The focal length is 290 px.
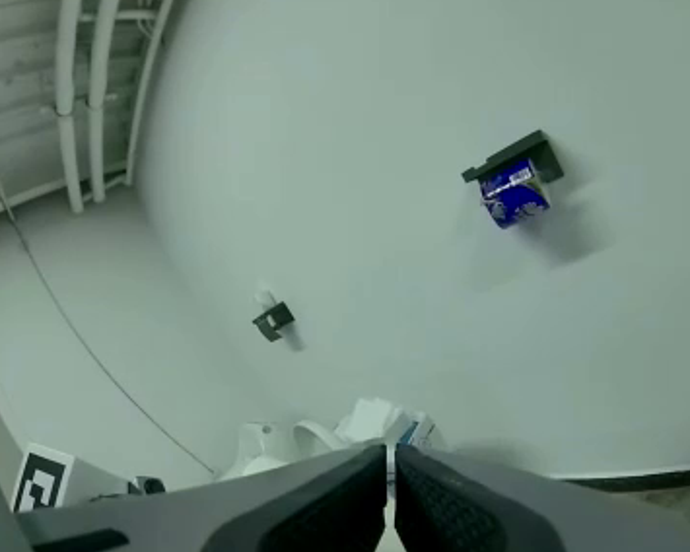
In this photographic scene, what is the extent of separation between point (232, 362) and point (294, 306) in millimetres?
1169

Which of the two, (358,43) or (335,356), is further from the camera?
(335,356)

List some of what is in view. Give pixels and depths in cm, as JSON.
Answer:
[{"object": "holder", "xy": [545, 156], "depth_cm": 48.5}]

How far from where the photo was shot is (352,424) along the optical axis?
2.094 feet

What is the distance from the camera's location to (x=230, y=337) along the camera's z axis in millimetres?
1936

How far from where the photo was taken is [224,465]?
180.8 centimetres

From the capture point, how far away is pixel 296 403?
1.719 metres

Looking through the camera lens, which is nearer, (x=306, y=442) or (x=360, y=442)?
(x=360, y=442)

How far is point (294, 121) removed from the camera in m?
0.876

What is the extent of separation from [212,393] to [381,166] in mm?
1960

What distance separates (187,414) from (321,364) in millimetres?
1238

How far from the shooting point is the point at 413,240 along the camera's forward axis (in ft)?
2.526

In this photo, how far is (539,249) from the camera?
0.561 meters

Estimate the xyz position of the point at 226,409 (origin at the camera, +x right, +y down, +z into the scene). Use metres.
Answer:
(-0.878, 0.938, 1.967)

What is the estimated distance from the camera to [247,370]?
2026 millimetres

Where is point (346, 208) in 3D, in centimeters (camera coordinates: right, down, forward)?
(0.3, -20.1, 87.7)

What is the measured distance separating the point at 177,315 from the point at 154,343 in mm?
254

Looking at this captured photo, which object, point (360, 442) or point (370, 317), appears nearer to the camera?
point (360, 442)
